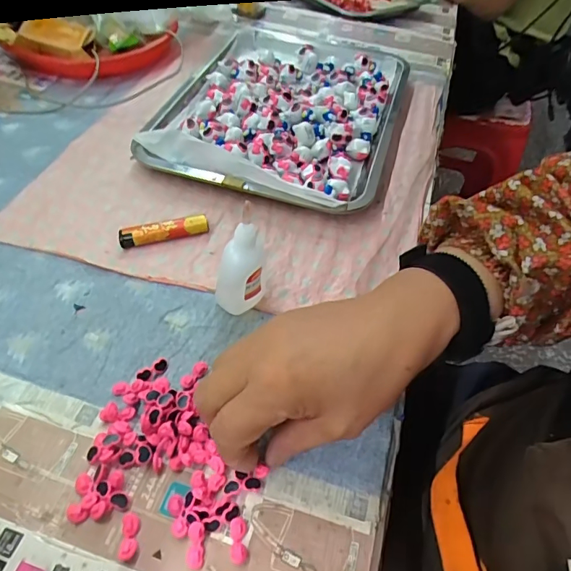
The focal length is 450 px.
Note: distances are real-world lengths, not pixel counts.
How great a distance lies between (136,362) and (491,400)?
30.0cm

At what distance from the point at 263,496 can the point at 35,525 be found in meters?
0.137

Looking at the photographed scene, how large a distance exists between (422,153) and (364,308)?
317mm

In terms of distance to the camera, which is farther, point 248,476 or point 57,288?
point 57,288

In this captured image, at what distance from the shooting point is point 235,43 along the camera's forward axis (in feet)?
2.141

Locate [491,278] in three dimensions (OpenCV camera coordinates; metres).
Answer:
(0.122, -0.004, 0.265)

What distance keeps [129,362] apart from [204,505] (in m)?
0.121

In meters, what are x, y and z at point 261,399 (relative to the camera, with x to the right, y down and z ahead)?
(-0.013, 0.059, 0.232)

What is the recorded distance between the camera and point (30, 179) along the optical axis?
455 millimetres

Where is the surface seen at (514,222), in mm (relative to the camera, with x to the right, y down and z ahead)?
(133, -36, 260)

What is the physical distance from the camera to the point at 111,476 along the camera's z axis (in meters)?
0.278

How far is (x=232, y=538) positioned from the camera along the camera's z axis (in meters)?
0.265

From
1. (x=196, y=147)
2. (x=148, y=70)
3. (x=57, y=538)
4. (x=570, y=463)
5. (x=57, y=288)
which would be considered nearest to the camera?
(x=570, y=463)

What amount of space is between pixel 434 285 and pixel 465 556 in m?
0.184

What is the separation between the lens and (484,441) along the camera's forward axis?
347mm

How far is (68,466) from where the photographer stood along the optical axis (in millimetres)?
290

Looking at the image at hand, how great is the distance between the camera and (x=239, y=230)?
1.053 feet

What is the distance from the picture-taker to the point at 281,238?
427 millimetres

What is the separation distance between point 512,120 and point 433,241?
90.7 centimetres

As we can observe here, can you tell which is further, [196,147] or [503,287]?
[196,147]

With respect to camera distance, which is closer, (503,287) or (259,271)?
(503,287)

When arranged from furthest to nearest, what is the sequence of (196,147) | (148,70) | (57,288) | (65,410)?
(148,70) > (196,147) > (57,288) > (65,410)

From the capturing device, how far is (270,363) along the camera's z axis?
0.242 metres
